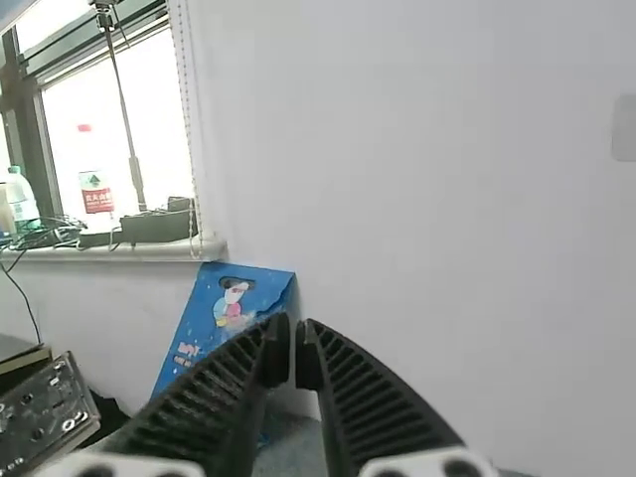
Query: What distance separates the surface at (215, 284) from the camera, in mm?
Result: About 712 millimetres.
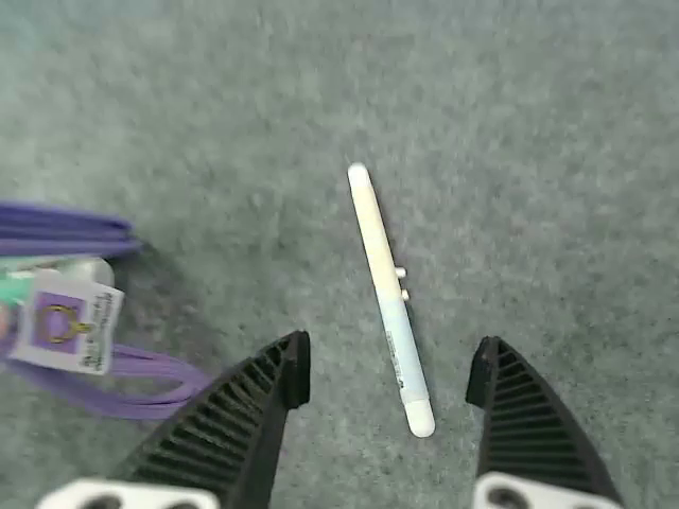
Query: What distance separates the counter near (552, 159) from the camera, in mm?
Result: About 272 millimetres.
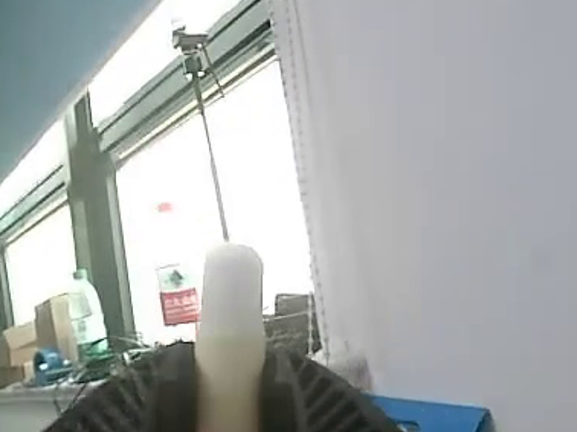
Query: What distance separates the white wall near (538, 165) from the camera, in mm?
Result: About 530 millimetres.
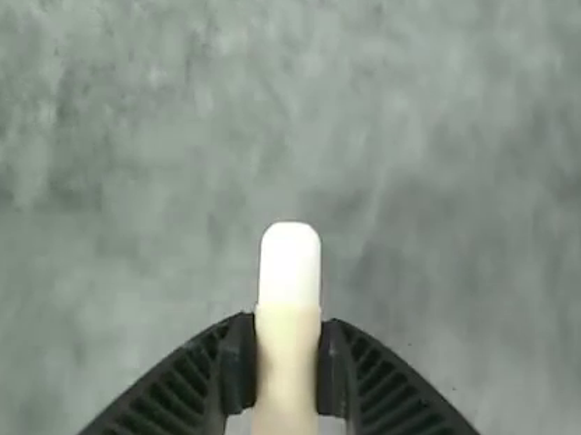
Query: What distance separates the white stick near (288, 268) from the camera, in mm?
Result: About 131 millimetres.
